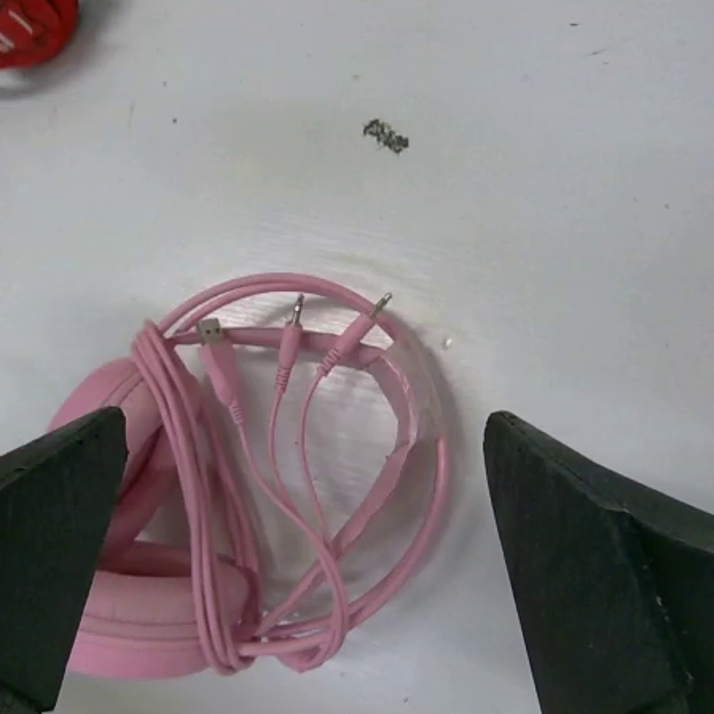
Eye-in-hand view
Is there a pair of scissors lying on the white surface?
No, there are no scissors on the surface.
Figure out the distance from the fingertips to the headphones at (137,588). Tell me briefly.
Roughly 164 mm.
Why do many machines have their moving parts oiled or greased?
Lubrication reduces friction and wear between parts that rub against each other.
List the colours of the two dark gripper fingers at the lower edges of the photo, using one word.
Black
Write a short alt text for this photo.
Pink headphones with a bundled cable lie on a scuffed white surface between two dark gripper fingers.
